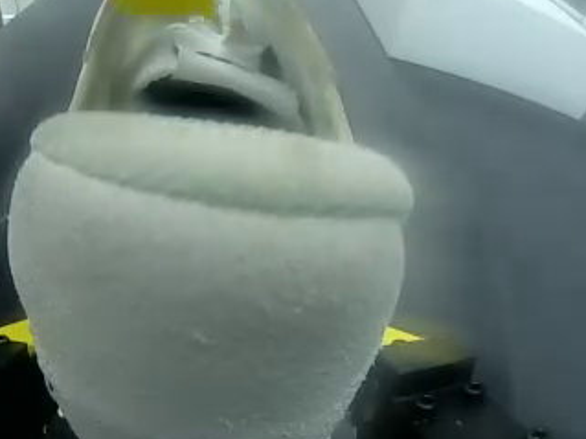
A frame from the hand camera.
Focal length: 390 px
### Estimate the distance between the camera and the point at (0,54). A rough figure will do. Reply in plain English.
221 mm.

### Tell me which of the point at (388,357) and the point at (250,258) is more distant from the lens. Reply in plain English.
The point at (388,357).

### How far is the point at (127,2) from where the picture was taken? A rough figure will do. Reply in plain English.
I'd estimate 59 mm.

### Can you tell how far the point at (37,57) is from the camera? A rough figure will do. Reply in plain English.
The camera is 225 mm from the point at (37,57).

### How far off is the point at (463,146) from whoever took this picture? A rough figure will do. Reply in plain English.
Around 266 mm.

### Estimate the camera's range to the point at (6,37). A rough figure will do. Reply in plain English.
Roughly 237 mm from the viewpoint.

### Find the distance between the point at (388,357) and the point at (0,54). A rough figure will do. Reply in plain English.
About 327 mm, straight-line.

